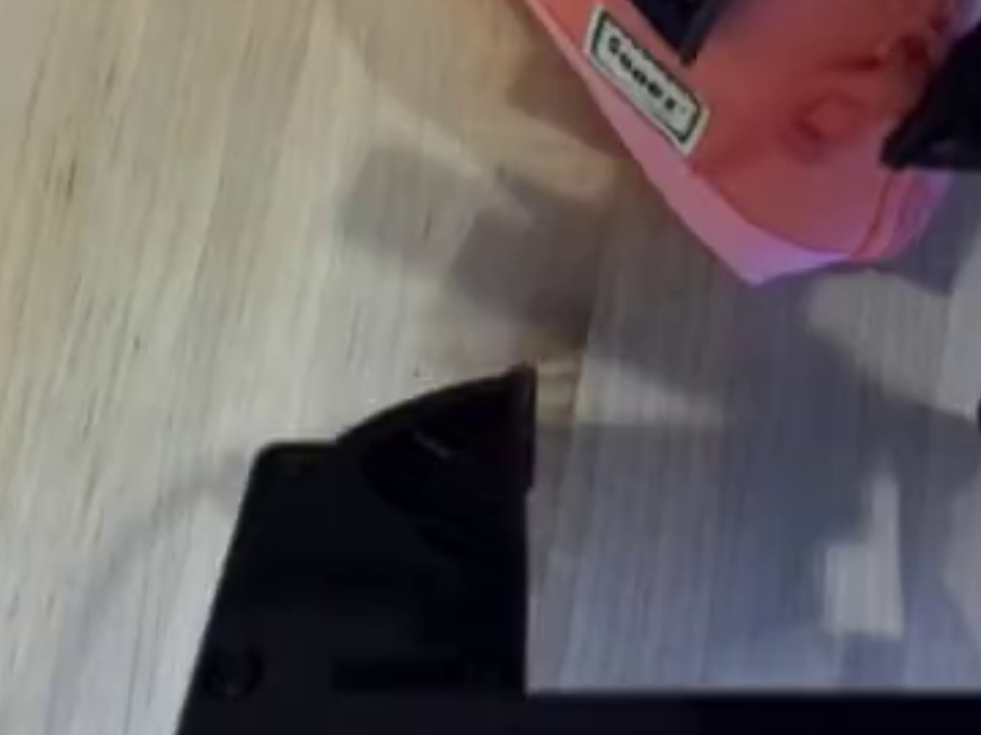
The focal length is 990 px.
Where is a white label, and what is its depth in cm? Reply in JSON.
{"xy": [668, 102], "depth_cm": 23.2}
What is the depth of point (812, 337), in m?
0.261
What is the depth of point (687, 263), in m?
0.265
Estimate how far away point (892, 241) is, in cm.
23.3
